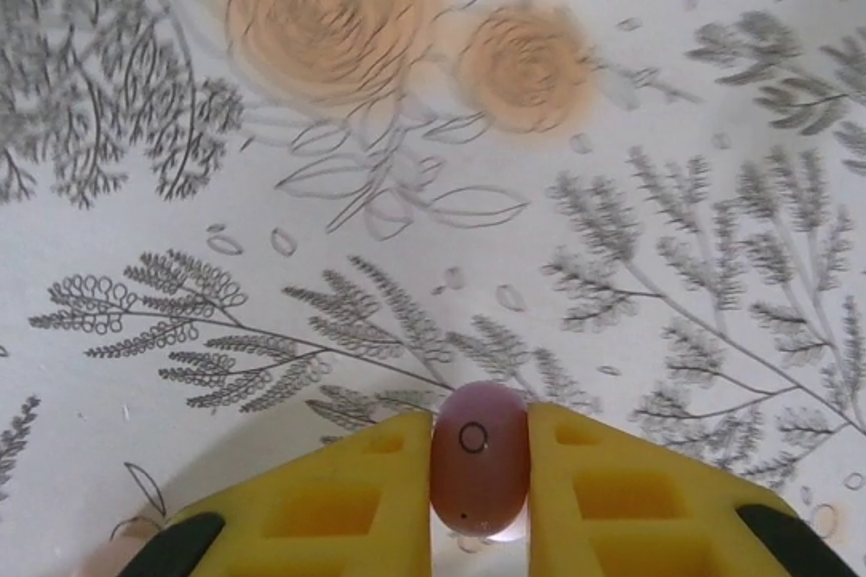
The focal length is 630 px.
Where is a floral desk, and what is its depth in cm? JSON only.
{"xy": [675, 221], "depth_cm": 14.5}
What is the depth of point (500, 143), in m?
0.131
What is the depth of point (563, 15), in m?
0.136
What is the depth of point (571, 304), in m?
0.137
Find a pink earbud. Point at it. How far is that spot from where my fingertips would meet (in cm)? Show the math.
Where the fingertips would meet: at (477, 441), depth ≈ 9.3 cm
Pink earbud: at (478, 456), depth ≈ 8.5 cm
Ahead = object depth - fingertip depth = 8.5 - 9.3 = -0.8 cm
Right of the fingertips ≈ 0.0 cm
Down from the fingertips ≈ -0.1 cm
Straight-line distance = √(ahead² + right² + down²) = √((-0.8)² + 0.0² + (-0.1)²) = 0.8 cm
